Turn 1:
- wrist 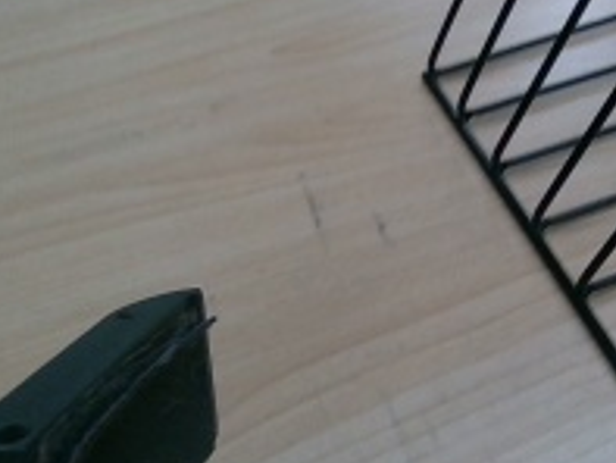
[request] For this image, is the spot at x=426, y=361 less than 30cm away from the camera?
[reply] Yes.
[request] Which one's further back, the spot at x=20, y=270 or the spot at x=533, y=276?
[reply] As for the spot at x=20, y=270 and the spot at x=533, y=276, the farther away is the spot at x=20, y=270.
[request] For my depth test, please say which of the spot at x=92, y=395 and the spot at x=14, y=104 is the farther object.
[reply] Out of the spot at x=92, y=395 and the spot at x=14, y=104, the one further from the camera is the spot at x=14, y=104.
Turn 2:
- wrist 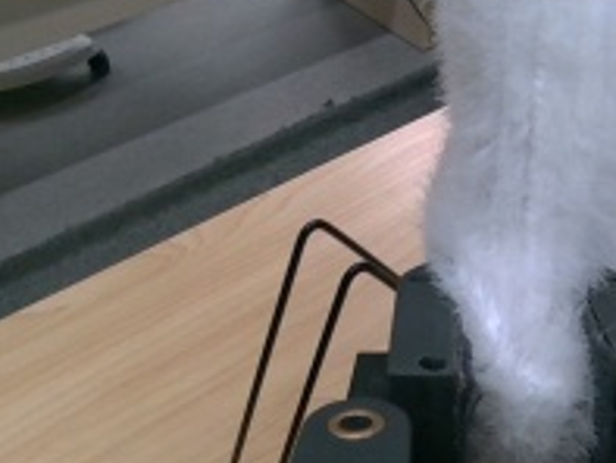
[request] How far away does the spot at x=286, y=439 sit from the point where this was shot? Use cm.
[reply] In camera coordinates, the spot at x=286, y=439 has a depth of 37.3cm.
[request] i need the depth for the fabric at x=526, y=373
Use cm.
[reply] In this image, the depth of the fabric at x=526, y=373 is roughly 8.3cm.
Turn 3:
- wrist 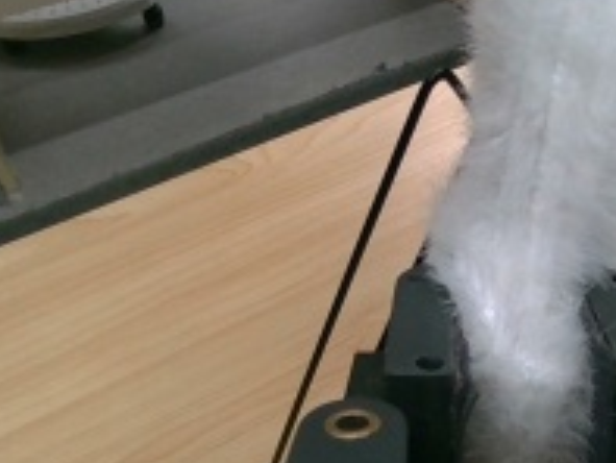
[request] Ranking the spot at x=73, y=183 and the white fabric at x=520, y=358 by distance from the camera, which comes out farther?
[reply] Out of the spot at x=73, y=183 and the white fabric at x=520, y=358, the one further from the camera is the spot at x=73, y=183.
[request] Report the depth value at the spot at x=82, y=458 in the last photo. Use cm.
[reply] Seen from the camera, the spot at x=82, y=458 in the last photo lies at a depth of 33.1cm.
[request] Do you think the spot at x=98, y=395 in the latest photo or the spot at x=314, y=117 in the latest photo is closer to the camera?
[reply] From the camera's viewpoint, the closer of the spot at x=98, y=395 in the latest photo and the spot at x=314, y=117 in the latest photo is the spot at x=98, y=395 in the latest photo.
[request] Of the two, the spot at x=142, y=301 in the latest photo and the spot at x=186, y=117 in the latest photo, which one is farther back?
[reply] Given the spot at x=142, y=301 in the latest photo and the spot at x=186, y=117 in the latest photo, the farther one from the lens is the spot at x=186, y=117 in the latest photo.
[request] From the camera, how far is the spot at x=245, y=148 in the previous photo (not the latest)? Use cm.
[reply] The photo places the spot at x=245, y=148 in the previous photo (not the latest) at a depth of 158.8cm.
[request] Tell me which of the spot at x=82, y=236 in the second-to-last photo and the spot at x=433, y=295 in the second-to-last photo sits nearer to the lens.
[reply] Of the spot at x=82, y=236 in the second-to-last photo and the spot at x=433, y=295 in the second-to-last photo, the one in front from the camera's view is the spot at x=433, y=295 in the second-to-last photo.
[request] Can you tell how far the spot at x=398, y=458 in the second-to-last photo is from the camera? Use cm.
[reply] The spot at x=398, y=458 in the second-to-last photo lies at roughly 6.2cm from the camera.
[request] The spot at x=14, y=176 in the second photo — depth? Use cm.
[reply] The camera sees the spot at x=14, y=176 in the second photo at a depth of 164.1cm.
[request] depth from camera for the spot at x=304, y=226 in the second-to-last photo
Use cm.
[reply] The spot at x=304, y=226 in the second-to-last photo is at a depth of 47.9cm.
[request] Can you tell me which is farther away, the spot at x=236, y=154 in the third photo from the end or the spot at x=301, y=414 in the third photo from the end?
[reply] Between the spot at x=236, y=154 in the third photo from the end and the spot at x=301, y=414 in the third photo from the end, the object deeper in the scene is the spot at x=236, y=154 in the third photo from the end.
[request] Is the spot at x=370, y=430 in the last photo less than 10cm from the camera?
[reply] Yes.
